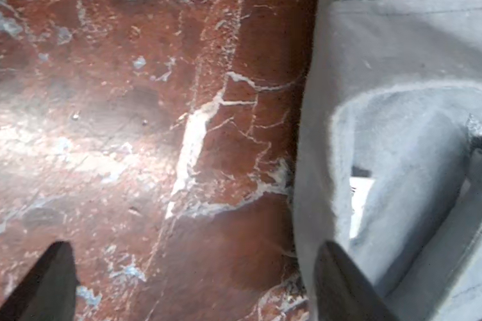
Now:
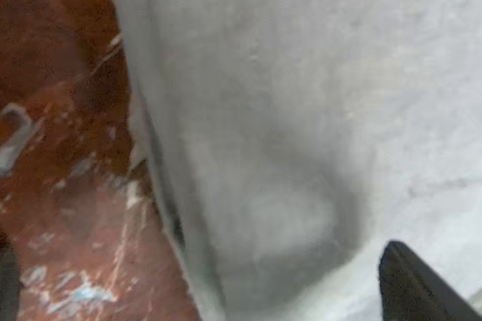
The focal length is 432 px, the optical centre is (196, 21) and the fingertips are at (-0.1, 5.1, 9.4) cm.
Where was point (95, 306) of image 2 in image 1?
[133, 281]
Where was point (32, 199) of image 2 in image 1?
[121, 200]
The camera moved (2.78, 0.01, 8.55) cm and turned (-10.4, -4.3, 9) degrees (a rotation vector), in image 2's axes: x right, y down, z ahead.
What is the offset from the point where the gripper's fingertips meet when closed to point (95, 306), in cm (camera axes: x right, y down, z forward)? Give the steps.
Match in image 1: (133, 281)
Lens distortion: small
Without the rotation = (133, 281) rotated by (10.4, 4.3, -9) degrees = (202, 187)
Parallax in y = 187 - 306 = -119 px
Pixels from centre = 187 - 21 = 166 px
Depth = (focal length · move down - pixels from centre · move ahead) / parallax = (432 · 0.01 - 166 · 8.55) / (-119) = (4.32 - 1419.3) / (-119) = -1414.98 / (-119) = 11.9 cm
Right of the camera ≈ -2.8 cm
Down from the camera ≈ 7.4 cm
Offset = (right, down, depth) - fingertips = (-2.8, 7.4, 11.9) - (-0.1, 5.1, 9.4) = (-2.7, 2.3, 2.5) cm
Between the fingers? no
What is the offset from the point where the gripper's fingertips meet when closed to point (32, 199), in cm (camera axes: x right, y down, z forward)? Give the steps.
Match in image 1: (121, 200)
Lens distortion: small
Without the rotation = (121, 200) rotated by (10.4, 4.3, -9) degrees = (178, 119)
Parallax in x = 178 - 32 = 146 px
Pixels from centre = 178 - 196 = -18 px
Depth = (focal length · move right - pixels from centre · move ahead) / parallax = (432 · 2.78 - (-18) · 8.55) / 146 = (1200.96 - (-153.9)) / 146 = 1354.86 / 146 = 9.3 cm
Right of the camera ≈ -3.5 cm
Down from the camera ≈ 3.6 cm
Offset = (right, down, depth) - fingertips = (-3.5, 3.6, 9.3) - (-0.1, 5.1, 9.4) = (-3.4, -1.5, -0.1) cm
Between the fingers? maybe
